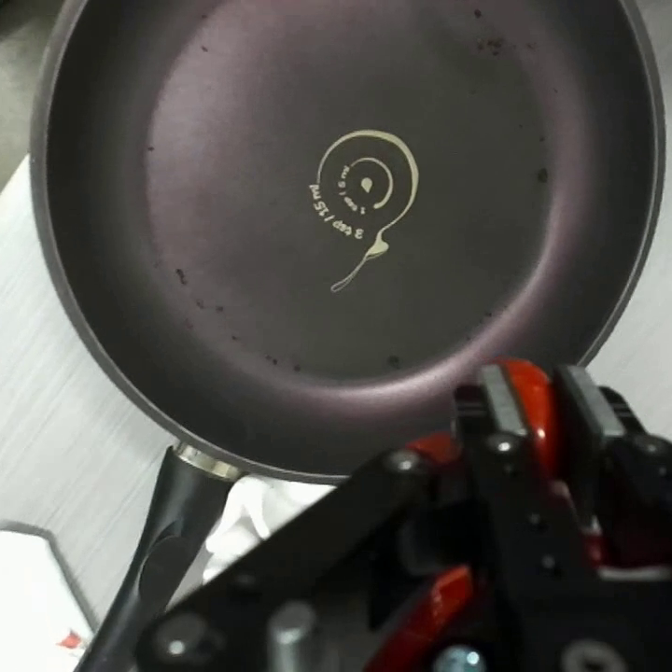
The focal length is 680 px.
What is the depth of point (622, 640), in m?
0.074
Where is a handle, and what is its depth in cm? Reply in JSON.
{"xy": [195, 479], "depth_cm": 35.9}
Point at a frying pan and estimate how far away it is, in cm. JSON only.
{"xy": [349, 175], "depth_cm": 37.7}
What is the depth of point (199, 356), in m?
0.366
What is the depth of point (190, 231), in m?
0.359
